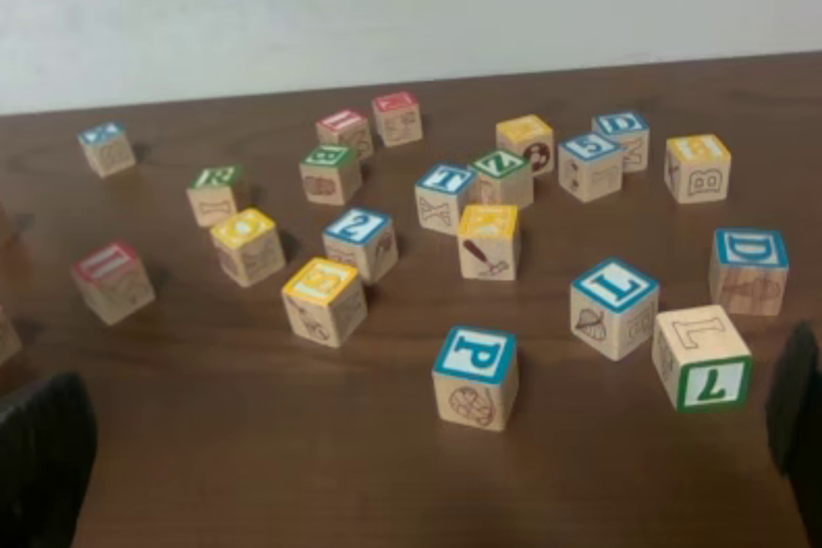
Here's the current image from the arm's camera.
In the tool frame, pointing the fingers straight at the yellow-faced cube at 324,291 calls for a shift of 52 millimeters to the left and 116 millimeters down.
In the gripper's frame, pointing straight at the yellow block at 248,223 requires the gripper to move down.
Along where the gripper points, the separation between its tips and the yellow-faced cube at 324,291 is 212 millimeters.
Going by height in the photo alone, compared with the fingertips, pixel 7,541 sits lower.
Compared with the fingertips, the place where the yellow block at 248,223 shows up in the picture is higher.
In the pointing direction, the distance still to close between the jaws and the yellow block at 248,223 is 279 millimeters.
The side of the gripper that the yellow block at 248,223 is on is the left.
